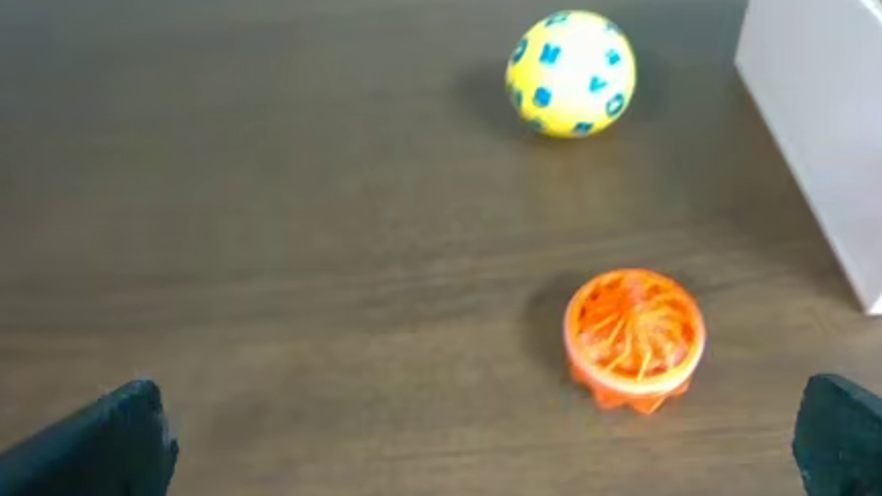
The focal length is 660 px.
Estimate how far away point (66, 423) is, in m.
0.077
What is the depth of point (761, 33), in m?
0.361
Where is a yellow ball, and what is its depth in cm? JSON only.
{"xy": [572, 70], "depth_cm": 32.1}
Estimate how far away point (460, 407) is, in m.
0.258
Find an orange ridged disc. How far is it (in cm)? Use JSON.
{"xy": [635, 322], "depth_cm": 24.7}
